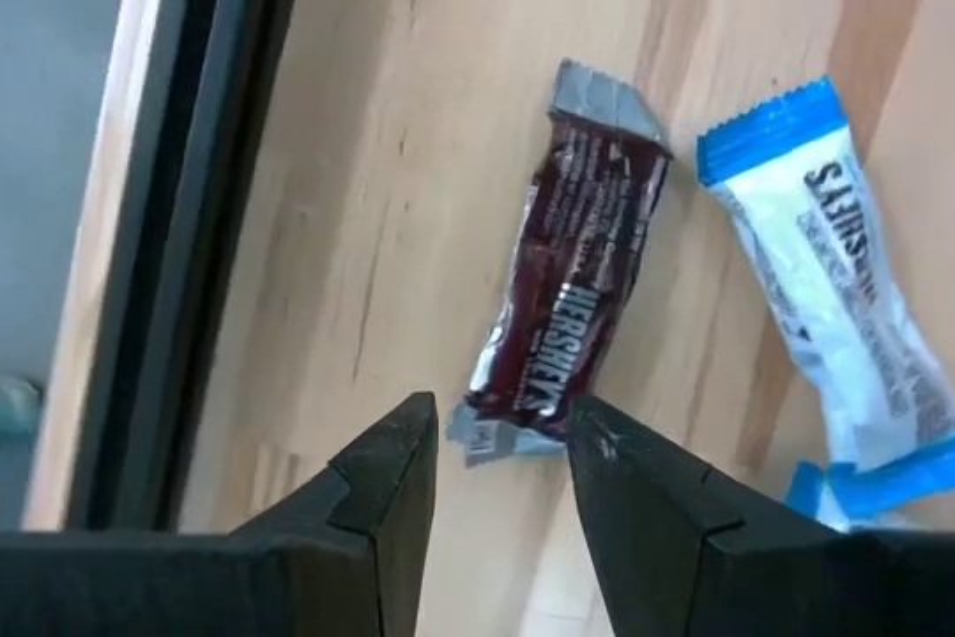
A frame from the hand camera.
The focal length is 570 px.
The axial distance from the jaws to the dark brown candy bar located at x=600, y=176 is 2.9 cm.
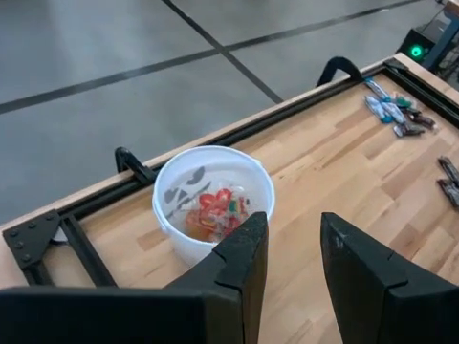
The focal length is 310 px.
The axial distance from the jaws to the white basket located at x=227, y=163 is 32.5 cm.
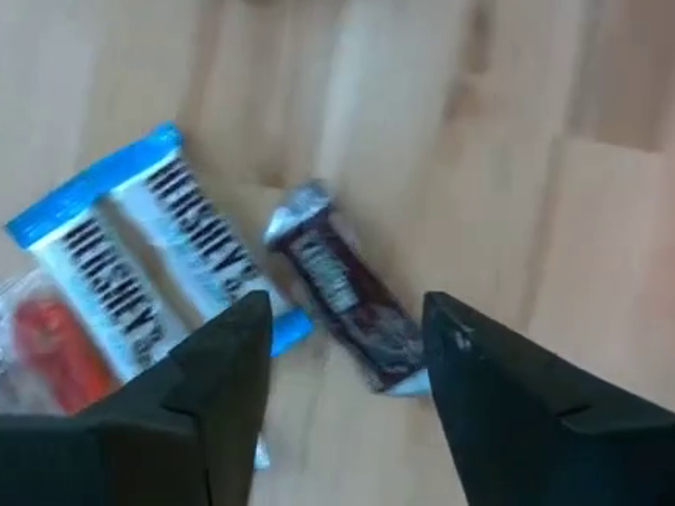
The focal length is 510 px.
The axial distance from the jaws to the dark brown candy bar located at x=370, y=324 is 6.3 cm.
